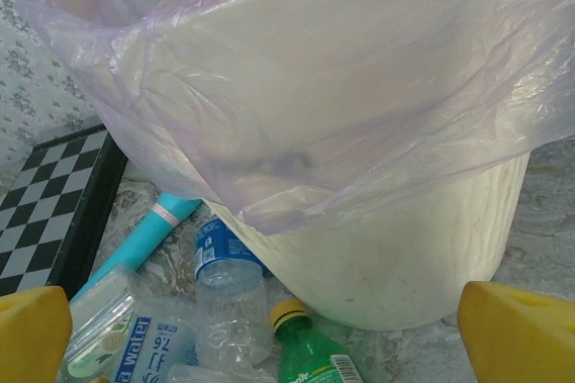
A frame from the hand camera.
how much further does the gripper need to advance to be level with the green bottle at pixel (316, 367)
That'd be 107 millimeters.
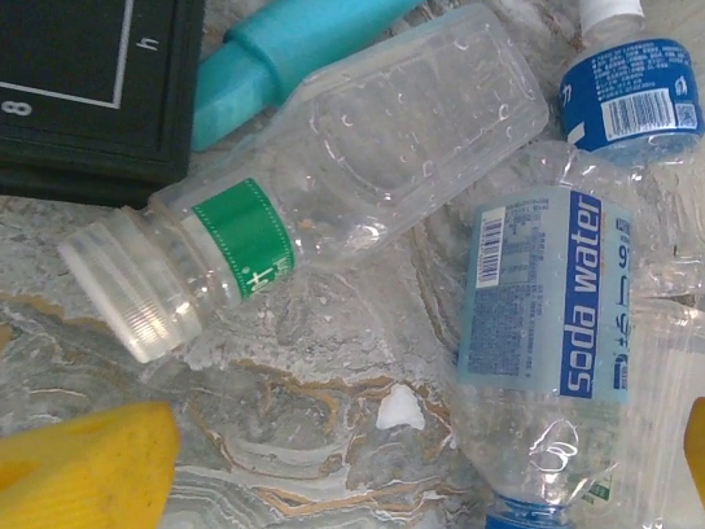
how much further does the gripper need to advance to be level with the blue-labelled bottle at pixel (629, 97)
That'd be 169 millimeters.
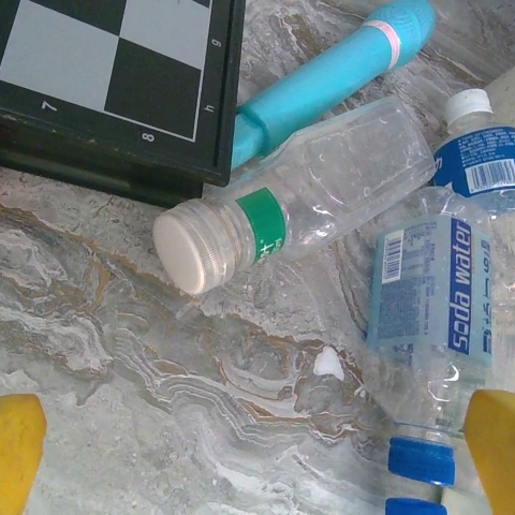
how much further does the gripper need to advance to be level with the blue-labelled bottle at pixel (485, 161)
That'd be 213 millimeters.
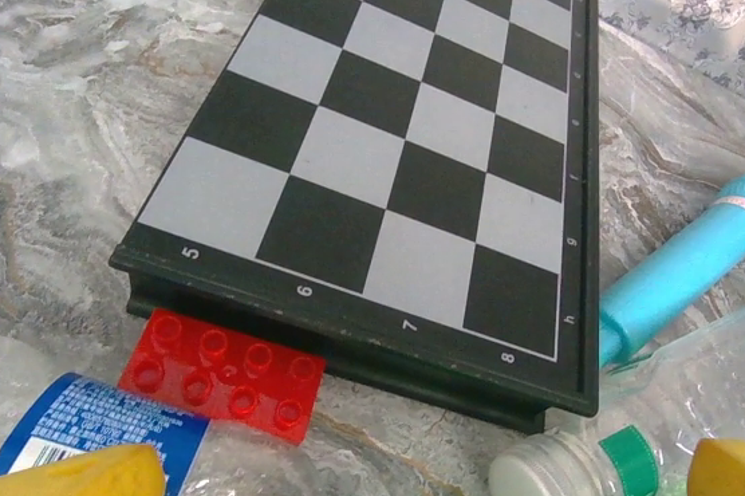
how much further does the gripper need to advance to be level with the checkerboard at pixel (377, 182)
That'd be 141 millimeters.
